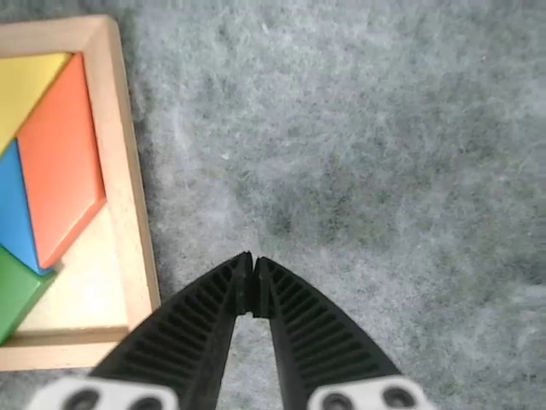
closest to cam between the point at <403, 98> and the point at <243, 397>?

The point at <403, 98>.

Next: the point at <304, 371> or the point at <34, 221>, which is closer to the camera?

The point at <304, 371>.

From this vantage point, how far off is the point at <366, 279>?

~0.147 meters.

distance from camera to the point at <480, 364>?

~0.149 meters.

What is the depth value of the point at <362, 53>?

~0.131 meters.

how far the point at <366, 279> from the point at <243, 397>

~0.070 meters.

